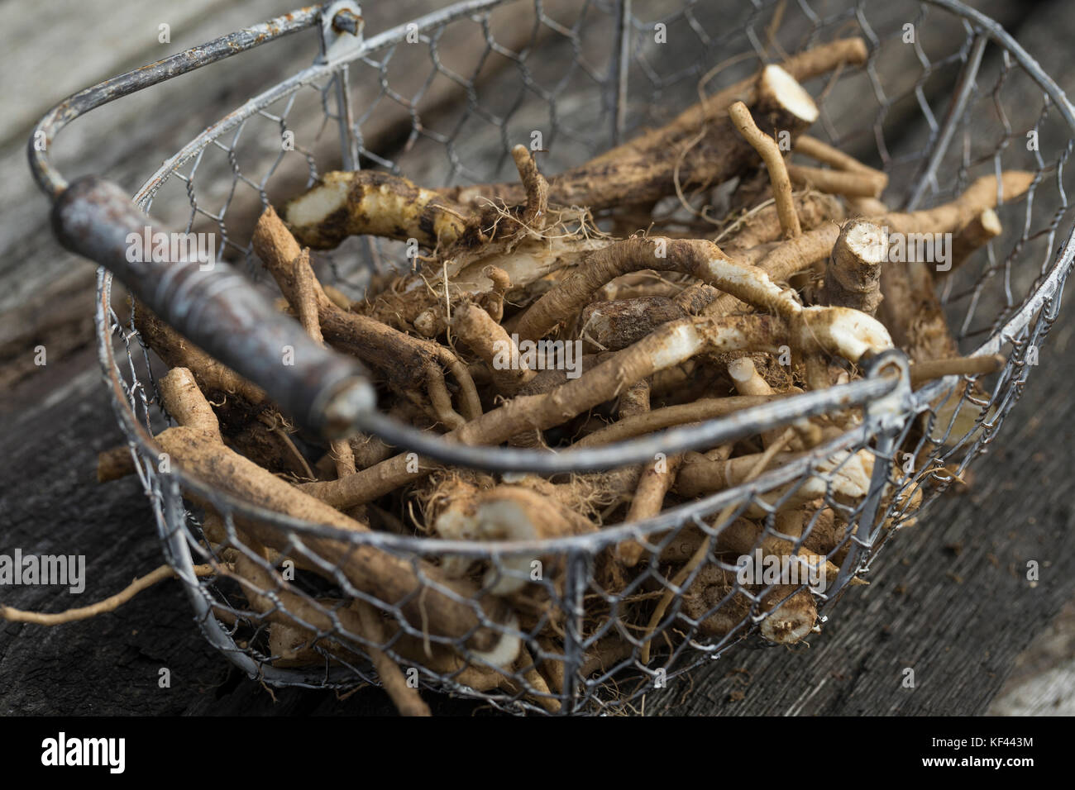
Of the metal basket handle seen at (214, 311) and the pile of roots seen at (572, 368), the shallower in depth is the metal basket handle.
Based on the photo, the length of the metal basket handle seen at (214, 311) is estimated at 4 in.
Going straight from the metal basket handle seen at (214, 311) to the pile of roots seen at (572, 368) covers 6 in.
